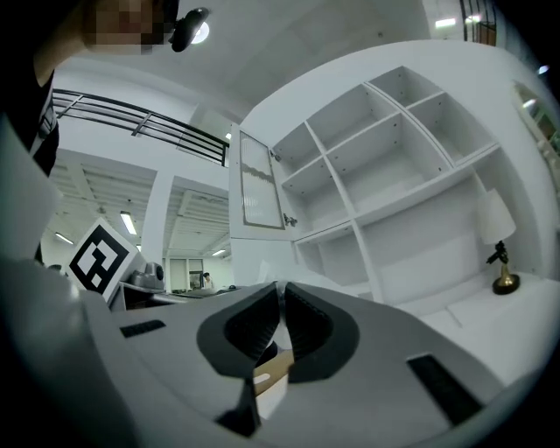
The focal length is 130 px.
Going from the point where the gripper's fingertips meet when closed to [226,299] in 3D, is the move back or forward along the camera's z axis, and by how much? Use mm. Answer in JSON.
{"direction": "back", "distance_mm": 33}

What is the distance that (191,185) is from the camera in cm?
173.2

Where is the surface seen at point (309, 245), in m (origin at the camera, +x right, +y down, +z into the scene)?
(0.150, 0.130, 0.688)

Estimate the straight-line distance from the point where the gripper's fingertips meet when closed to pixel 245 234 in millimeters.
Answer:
333

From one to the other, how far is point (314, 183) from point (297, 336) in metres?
0.782

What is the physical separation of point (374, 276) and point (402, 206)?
32.0 centimetres

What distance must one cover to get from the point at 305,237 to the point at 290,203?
237mm

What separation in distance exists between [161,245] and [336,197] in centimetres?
166.6

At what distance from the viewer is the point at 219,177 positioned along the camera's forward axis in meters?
2.018

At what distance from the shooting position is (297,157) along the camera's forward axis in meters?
0.963

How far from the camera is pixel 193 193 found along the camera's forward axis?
212.2cm

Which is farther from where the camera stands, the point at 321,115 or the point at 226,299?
the point at 321,115

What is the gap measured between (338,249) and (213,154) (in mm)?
3049

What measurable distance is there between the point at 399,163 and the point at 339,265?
640 millimetres

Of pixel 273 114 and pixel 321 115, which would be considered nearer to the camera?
pixel 321 115

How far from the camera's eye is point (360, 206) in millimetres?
651

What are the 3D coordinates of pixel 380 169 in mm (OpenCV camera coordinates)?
(535, -280, 590)

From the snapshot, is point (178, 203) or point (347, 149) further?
point (178, 203)

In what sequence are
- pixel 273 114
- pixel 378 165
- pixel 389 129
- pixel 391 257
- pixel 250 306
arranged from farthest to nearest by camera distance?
1. pixel 273 114
2. pixel 378 165
3. pixel 391 257
4. pixel 389 129
5. pixel 250 306

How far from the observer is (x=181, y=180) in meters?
1.575

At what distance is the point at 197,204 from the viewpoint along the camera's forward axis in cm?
266.5

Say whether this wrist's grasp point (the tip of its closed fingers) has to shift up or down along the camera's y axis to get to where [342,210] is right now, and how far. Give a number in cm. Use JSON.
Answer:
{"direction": "up", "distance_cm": 11.4}

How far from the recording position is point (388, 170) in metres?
0.556

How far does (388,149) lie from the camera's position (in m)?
0.536

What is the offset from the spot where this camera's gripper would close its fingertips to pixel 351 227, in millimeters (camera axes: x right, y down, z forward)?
(282, -30, 376)

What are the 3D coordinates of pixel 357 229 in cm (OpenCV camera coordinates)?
(27.1, 3.1, 43.2)

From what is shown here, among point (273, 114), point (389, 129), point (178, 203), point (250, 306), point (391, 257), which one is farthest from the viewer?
point (178, 203)
